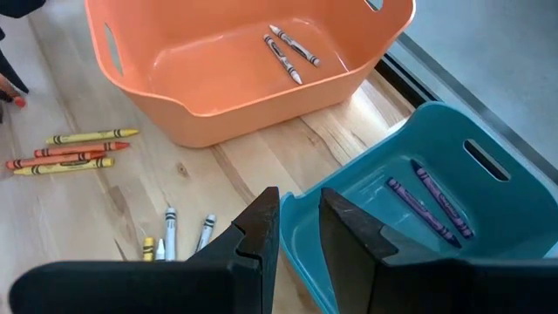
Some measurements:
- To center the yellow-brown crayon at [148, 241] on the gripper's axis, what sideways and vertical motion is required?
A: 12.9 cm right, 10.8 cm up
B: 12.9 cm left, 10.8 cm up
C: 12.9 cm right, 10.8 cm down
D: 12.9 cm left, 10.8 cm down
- D
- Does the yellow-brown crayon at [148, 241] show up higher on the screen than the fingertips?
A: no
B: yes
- A
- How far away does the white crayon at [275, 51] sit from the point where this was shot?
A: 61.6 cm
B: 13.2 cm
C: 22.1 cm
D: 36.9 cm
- D
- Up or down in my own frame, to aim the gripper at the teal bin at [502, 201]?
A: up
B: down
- B
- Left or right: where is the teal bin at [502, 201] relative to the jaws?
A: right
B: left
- A
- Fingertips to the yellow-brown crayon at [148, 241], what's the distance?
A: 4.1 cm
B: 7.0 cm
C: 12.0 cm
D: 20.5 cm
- D
